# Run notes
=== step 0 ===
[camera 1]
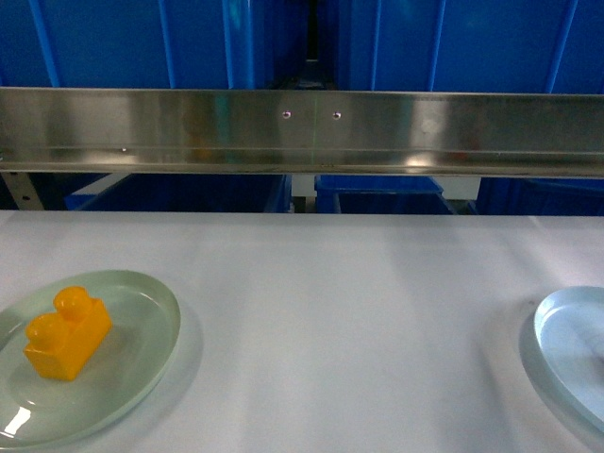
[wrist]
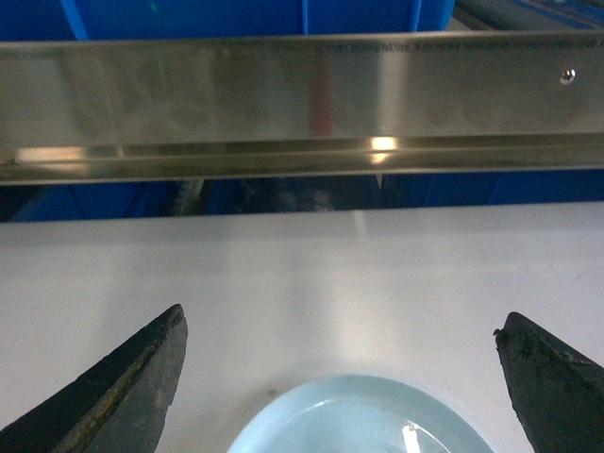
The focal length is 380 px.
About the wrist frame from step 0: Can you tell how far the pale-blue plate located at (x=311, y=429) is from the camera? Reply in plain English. That's 10 inches.
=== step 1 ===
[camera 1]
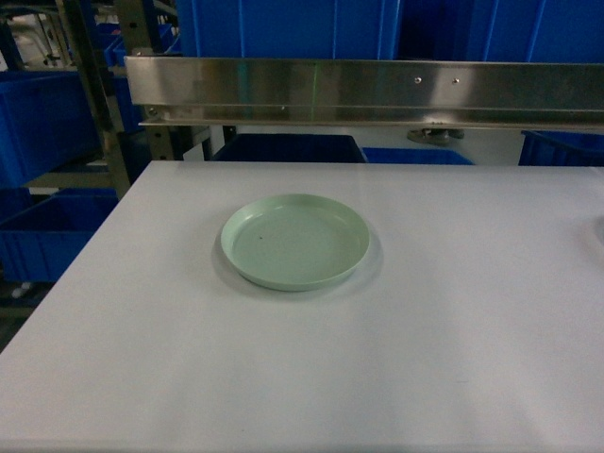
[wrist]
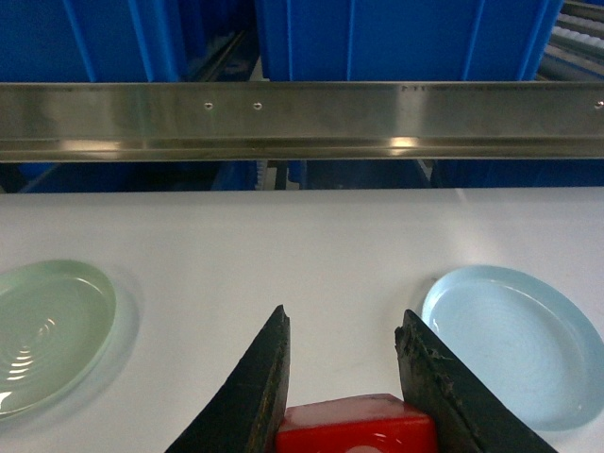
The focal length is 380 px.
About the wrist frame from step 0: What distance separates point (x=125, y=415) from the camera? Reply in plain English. About 3 inches from the camera.
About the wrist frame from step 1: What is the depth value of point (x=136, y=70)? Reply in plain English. Maybe 15 inches.
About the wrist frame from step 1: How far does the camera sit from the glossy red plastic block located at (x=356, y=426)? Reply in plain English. About 3 inches.
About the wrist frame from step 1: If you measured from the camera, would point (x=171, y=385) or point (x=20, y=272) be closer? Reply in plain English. That would be point (x=171, y=385).
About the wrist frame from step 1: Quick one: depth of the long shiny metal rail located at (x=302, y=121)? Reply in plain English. Close to 17 inches.
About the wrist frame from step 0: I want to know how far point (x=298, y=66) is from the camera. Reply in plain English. I'd say 9 inches.
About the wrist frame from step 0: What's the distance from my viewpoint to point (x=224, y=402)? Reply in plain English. Around 10 inches.
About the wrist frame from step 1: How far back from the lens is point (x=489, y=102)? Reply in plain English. I'd estimate 17 inches.
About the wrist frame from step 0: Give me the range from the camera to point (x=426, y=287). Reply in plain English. I'd say 13 inches.
